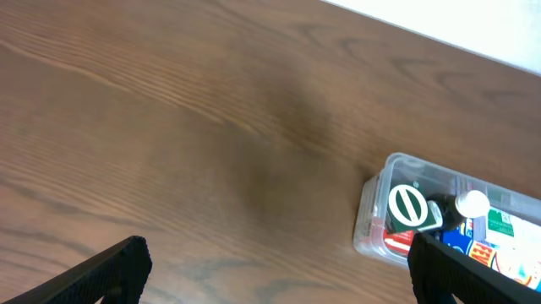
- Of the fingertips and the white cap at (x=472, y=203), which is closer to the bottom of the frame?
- The fingertips are nearer the bottom of the frame than the white cap at (x=472, y=203).
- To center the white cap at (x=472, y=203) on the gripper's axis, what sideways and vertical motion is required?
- It's 23.6cm right and 12.2cm down in the gripper's frame.
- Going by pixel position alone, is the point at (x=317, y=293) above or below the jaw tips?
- The point at (x=317, y=293) appears below the jaw tips in the frame.
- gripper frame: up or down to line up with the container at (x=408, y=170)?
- For pointing at the container at (x=408, y=170), the required vertical shift in the gripper frame is down.
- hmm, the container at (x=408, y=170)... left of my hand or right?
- I'd say right.
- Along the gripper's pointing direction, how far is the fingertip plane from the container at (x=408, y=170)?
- Still 24.4cm.
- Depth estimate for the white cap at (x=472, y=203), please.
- 32.0cm.
